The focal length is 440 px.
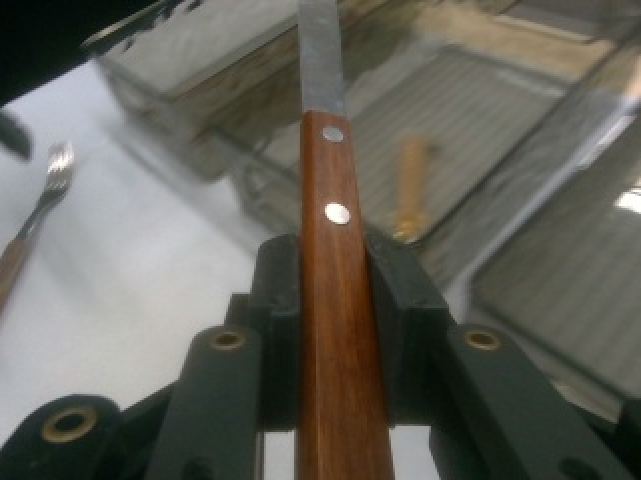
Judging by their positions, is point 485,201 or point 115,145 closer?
point 485,201

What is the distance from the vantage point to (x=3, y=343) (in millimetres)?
266

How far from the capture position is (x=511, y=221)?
270mm

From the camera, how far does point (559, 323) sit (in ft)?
0.761

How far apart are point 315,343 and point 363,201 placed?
234 millimetres

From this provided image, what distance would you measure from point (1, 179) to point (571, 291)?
0.449 m

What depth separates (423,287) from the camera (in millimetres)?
75

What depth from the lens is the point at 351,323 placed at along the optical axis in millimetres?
77

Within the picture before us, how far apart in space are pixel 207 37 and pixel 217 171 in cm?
18.2

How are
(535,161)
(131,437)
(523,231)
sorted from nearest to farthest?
(131,437), (535,161), (523,231)

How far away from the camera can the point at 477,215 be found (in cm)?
21.8

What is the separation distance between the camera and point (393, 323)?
70mm

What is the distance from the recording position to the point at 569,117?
0.245 metres

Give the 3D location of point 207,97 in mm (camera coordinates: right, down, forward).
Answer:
(-76, -96, 287)

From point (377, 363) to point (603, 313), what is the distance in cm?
21.0

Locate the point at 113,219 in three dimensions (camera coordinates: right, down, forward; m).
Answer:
(-0.159, -0.016, 0.324)

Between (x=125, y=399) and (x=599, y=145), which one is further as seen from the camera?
(x=599, y=145)
